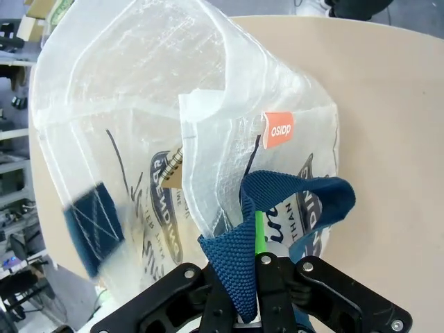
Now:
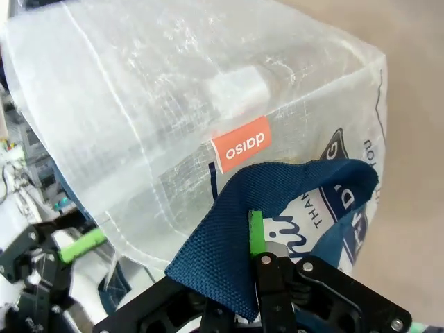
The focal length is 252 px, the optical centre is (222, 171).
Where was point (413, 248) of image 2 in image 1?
[371, 282]
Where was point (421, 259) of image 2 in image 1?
[380, 290]
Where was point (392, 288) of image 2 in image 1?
hidden
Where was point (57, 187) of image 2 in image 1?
[6, 244]
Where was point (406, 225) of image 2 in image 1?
[361, 264]
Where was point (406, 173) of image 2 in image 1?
[356, 218]
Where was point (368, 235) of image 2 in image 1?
hidden
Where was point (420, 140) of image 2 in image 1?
[366, 188]
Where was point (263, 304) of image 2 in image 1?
on the gripper
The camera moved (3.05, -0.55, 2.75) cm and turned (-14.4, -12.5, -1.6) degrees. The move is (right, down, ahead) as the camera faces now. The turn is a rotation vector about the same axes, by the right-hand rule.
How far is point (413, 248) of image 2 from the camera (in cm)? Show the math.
In image 1: (371, 282)
Lens distortion: too large to triangulate
Depth: about 30.6 cm
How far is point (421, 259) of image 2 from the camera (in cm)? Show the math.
In image 1: (380, 290)
Lens distortion: too large to triangulate
Depth: about 30.2 cm
